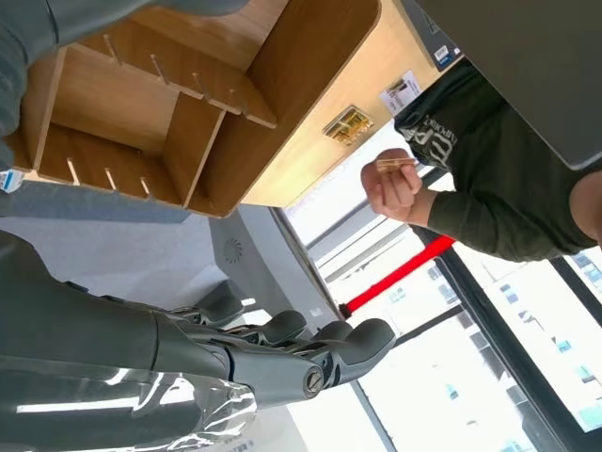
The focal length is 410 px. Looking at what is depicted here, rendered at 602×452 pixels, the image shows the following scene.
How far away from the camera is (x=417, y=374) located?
11.068 ft

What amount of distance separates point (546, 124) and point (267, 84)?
172 millimetres

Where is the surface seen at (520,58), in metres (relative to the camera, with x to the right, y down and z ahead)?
(0.140, -0.106, 0.263)

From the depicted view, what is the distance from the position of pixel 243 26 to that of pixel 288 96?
0.050 m

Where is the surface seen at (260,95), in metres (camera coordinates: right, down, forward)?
(-0.027, -0.085, 0.264)

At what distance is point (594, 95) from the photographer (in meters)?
0.234

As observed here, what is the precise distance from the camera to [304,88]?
240mm

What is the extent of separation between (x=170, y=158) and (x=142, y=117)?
34 mm

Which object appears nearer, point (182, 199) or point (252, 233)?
point (182, 199)

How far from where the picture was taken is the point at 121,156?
0.282 m

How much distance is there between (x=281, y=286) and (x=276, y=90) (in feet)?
3.575

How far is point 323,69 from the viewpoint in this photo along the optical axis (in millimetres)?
230

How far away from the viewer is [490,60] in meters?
0.276

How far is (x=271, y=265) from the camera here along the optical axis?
135.1cm

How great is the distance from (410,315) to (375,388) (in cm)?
70.8

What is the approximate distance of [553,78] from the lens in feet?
0.817

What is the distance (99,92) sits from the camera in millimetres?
249

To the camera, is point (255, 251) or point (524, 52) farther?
point (255, 251)

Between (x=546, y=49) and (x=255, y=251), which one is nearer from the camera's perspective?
(x=546, y=49)

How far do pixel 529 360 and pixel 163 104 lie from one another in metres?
3.158

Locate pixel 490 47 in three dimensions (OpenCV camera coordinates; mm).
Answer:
(127, -120, 277)
